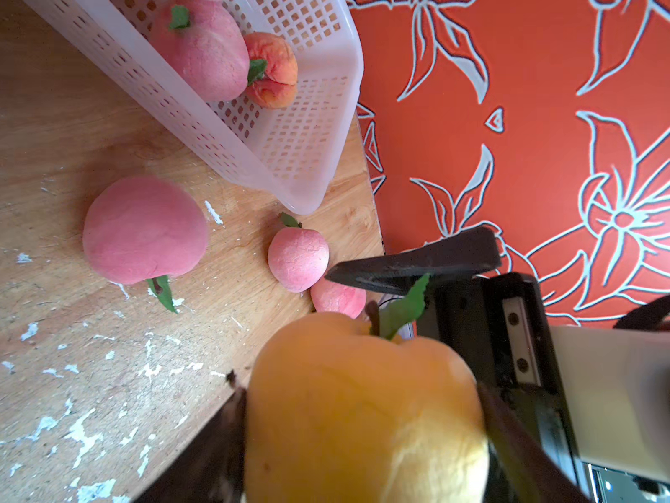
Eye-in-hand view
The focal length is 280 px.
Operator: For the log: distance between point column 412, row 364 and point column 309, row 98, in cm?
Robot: Close to 35.8 centimetres.
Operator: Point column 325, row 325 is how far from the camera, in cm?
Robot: Somewhere near 9.2 centimetres.
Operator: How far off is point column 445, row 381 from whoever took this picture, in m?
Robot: 0.077 metres from the camera.
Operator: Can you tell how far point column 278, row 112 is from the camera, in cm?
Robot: Its depth is about 35.8 centimetres.
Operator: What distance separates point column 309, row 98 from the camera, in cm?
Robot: The depth is 36.0 centimetres.
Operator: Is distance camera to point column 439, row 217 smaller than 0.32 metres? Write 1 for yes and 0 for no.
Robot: 0
